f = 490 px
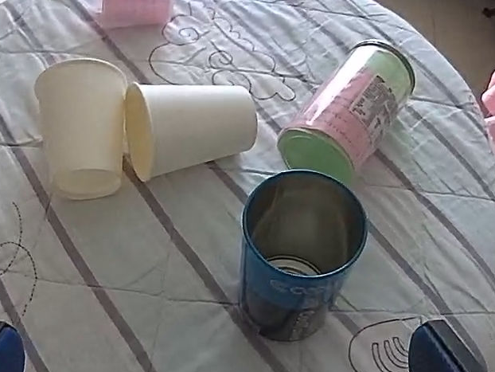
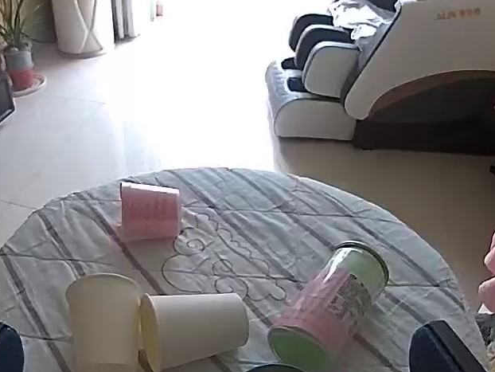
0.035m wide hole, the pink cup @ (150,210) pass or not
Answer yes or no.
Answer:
no
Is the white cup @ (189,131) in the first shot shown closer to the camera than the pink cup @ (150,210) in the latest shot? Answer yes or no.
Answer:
yes
